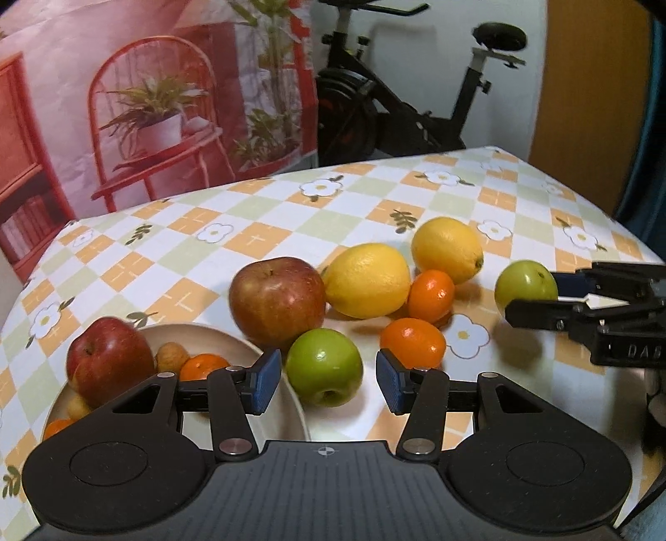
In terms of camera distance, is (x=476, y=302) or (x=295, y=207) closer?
(x=476, y=302)

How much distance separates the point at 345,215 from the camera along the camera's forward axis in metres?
0.36

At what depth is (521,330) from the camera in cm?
21.6

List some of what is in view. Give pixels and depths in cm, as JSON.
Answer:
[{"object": "bowl", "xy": [233, 341], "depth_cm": 19.6}]

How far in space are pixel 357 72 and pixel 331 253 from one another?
118.6 cm

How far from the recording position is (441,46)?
1038 millimetres

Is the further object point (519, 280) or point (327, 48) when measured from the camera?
point (327, 48)

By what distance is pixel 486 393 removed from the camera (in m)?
0.08

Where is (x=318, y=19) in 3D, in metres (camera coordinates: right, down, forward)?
(-0.035, -1.165, 1.023)

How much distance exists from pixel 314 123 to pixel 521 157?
972 mm

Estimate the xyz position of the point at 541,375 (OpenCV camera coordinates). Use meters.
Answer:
(0.161, 0.070, 0.184)

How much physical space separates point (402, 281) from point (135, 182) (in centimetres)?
79.5

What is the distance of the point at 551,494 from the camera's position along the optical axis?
0.119 ft

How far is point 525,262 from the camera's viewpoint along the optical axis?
18.2 cm

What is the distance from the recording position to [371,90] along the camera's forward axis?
1.13m

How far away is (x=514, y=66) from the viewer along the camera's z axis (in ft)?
2.51

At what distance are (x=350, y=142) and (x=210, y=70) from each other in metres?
0.76

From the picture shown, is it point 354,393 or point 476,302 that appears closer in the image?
point 354,393
